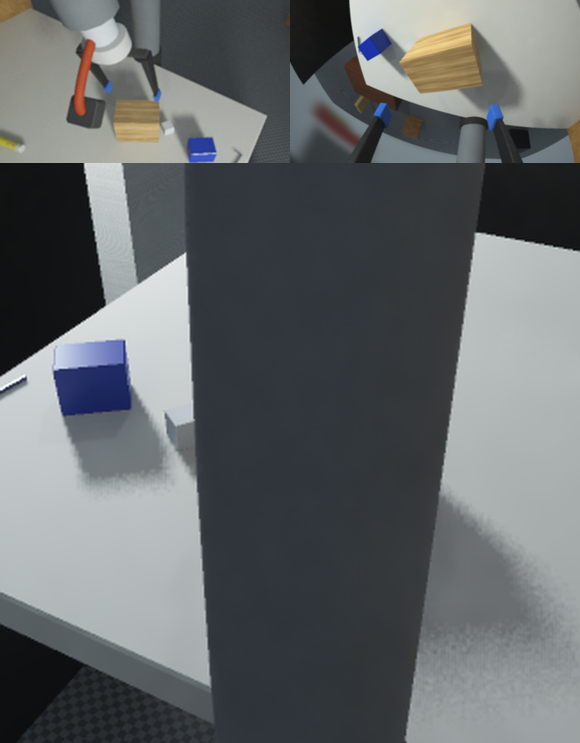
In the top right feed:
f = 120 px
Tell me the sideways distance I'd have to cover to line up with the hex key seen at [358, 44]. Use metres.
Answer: Looks like 0.199 m left.
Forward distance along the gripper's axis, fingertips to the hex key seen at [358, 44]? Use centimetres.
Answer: I'd say 15.2 cm.
